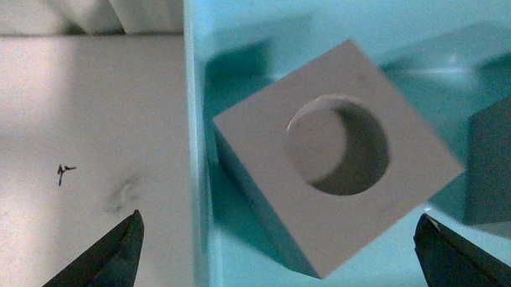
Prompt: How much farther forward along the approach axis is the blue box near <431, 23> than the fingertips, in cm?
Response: Roughly 15.4 centimeters

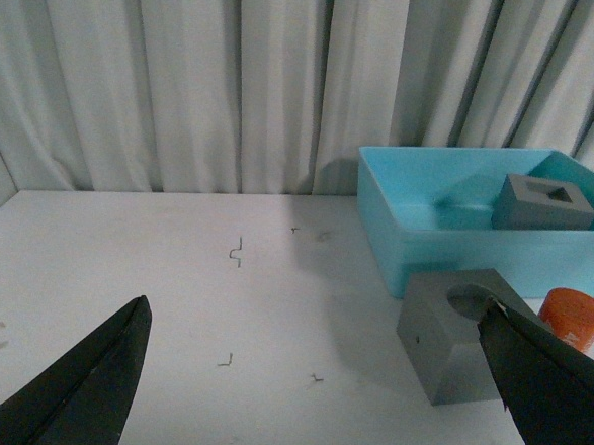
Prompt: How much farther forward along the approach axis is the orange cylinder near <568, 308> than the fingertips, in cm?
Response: Roughly 18.9 centimeters

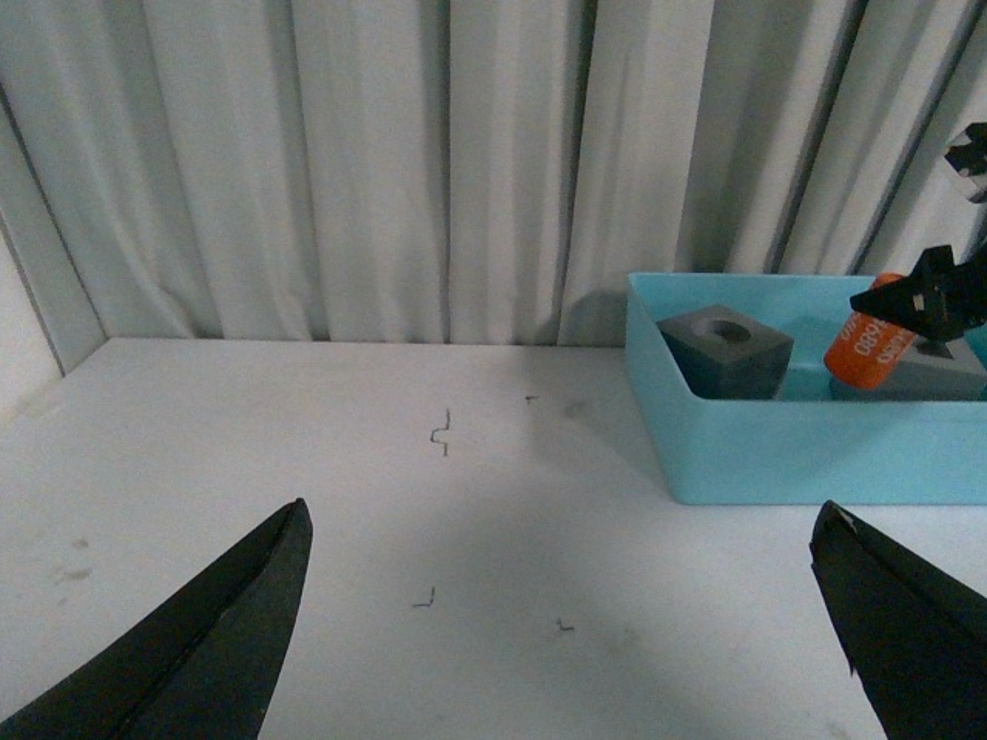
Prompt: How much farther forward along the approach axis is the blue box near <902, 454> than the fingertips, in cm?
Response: Roughly 27.9 centimeters

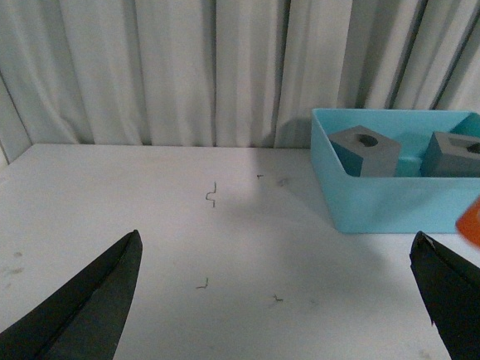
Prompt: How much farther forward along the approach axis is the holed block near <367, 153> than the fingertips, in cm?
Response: Roughly 37.1 centimeters

